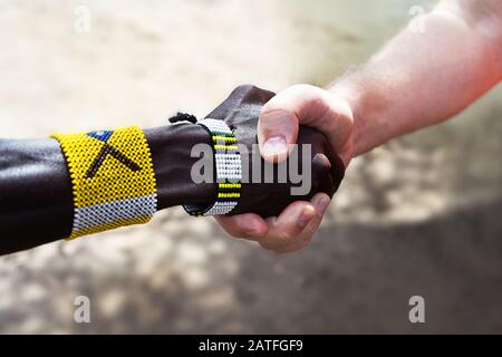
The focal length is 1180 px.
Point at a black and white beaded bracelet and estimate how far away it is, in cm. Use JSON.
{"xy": [222, 170], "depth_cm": 88.2}
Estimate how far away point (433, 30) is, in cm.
110.2
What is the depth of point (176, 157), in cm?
87.6
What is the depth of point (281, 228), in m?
0.922
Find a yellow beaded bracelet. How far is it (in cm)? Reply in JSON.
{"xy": [109, 179], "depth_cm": 83.5}
